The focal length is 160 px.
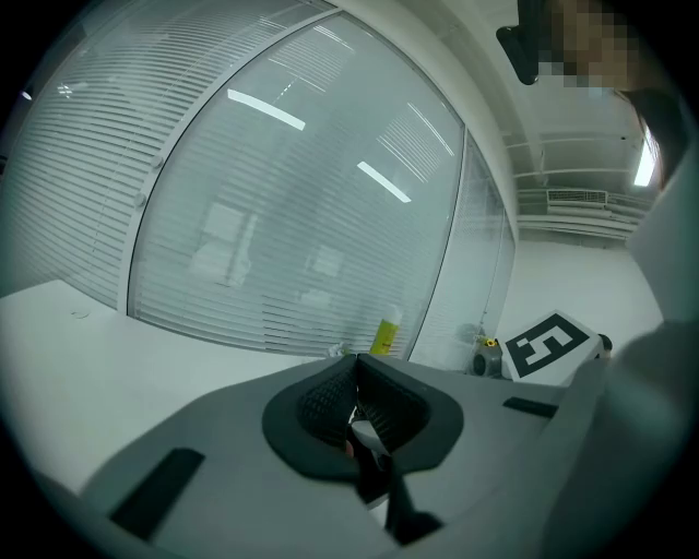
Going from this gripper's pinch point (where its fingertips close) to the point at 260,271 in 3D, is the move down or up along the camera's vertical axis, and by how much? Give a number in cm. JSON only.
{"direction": "up", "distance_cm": 6.7}

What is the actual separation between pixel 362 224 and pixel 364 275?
17.3cm

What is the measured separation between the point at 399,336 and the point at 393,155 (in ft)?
2.509

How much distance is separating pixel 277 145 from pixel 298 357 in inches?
24.45

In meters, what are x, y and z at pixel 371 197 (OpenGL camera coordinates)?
(0.069, 0.270, -0.524)

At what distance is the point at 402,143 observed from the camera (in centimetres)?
55.0

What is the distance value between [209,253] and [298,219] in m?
0.244

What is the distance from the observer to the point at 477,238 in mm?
1012

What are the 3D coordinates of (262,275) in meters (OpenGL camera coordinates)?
(-0.232, 0.003, -0.401)

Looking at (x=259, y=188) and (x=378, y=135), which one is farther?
(x=378, y=135)

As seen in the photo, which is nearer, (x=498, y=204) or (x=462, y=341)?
(x=462, y=341)

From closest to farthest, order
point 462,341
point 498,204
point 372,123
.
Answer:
1. point 372,123
2. point 462,341
3. point 498,204

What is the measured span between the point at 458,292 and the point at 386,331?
73.5 cm

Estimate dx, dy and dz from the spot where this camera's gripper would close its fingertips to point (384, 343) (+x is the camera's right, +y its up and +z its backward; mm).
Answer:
(95, -152, -372)

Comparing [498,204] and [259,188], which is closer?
[259,188]

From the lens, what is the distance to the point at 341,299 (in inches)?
21.03

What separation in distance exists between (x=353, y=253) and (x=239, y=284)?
1.119 ft

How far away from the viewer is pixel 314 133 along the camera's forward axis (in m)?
0.388

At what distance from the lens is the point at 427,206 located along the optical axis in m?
0.671

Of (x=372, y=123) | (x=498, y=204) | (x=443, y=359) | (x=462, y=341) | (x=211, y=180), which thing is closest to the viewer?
(x=211, y=180)

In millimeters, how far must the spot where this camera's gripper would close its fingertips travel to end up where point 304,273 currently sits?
381

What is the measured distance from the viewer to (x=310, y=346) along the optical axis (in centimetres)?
50.6

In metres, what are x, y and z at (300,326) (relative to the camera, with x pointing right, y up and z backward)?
(-0.154, -0.154, -0.479)

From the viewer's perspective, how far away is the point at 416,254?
0.680 m

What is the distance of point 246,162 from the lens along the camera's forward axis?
323 millimetres

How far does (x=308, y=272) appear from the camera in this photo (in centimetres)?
46.3

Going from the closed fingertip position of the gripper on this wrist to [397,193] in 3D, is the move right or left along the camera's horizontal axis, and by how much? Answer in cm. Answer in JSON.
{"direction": "right", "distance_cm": 16.5}
